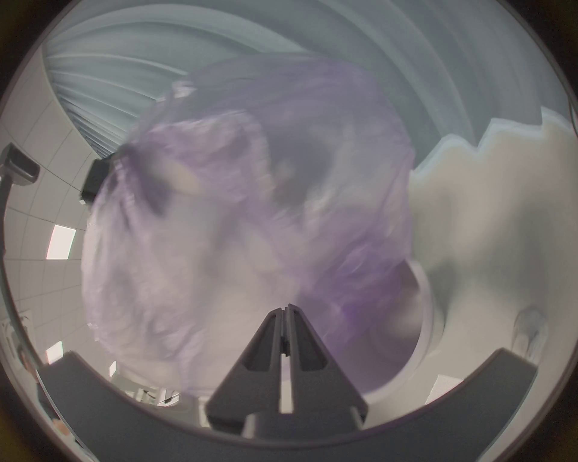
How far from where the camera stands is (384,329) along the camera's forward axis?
0.27 m

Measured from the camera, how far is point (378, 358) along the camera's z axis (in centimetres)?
23.3
